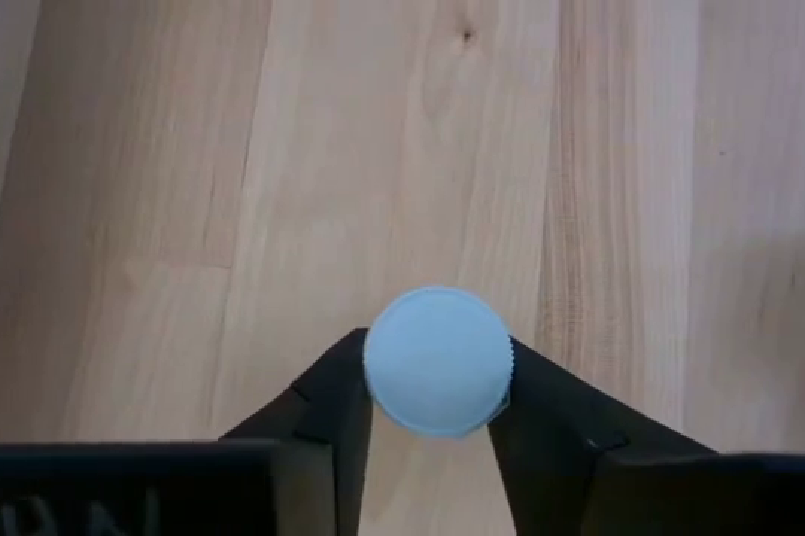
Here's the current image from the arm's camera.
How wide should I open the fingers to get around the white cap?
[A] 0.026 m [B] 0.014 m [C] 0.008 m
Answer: A
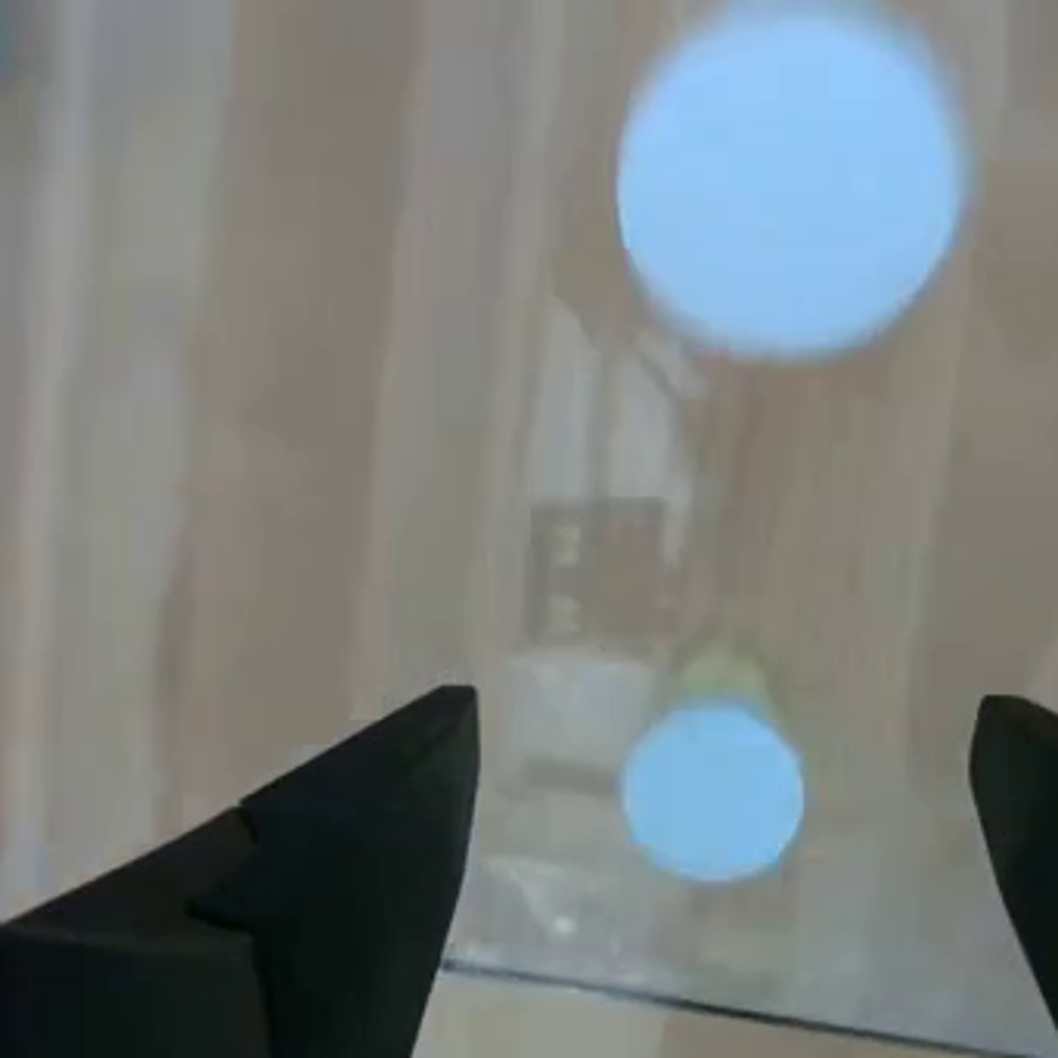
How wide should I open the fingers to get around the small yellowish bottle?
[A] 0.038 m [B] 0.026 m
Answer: B
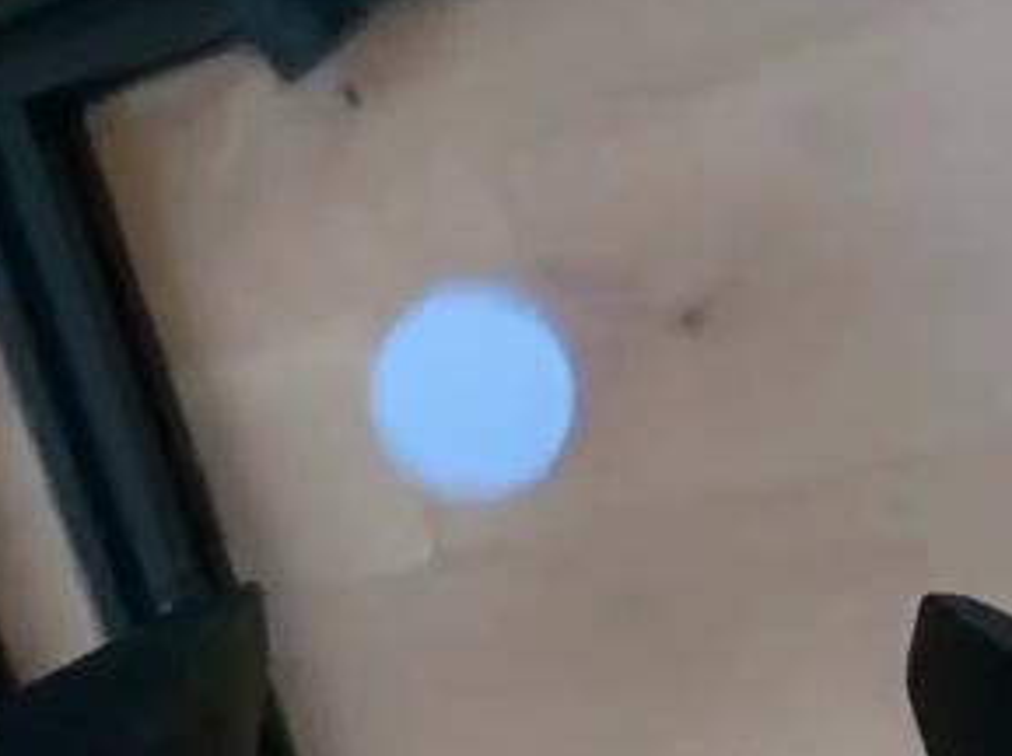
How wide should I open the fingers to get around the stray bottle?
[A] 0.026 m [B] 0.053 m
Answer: A
